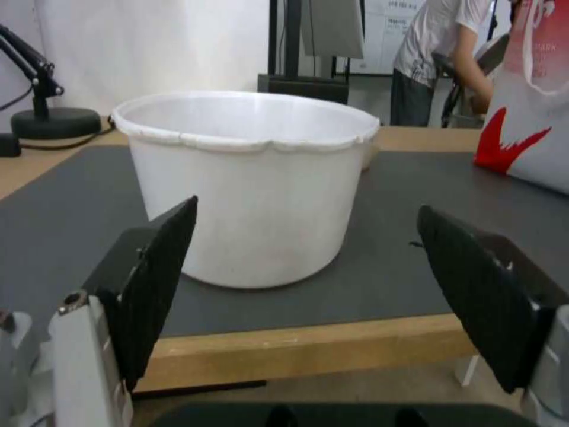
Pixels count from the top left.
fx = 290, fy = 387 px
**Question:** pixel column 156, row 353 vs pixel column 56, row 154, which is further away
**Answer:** pixel column 56, row 154

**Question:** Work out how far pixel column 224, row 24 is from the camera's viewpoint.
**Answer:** approximately 72.6 cm

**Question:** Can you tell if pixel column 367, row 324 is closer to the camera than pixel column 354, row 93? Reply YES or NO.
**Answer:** YES

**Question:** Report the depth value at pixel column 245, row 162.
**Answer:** approximately 17.7 cm

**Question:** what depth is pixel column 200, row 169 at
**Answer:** approximately 18.2 cm

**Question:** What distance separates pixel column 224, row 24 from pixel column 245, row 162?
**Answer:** approximately 65.6 cm

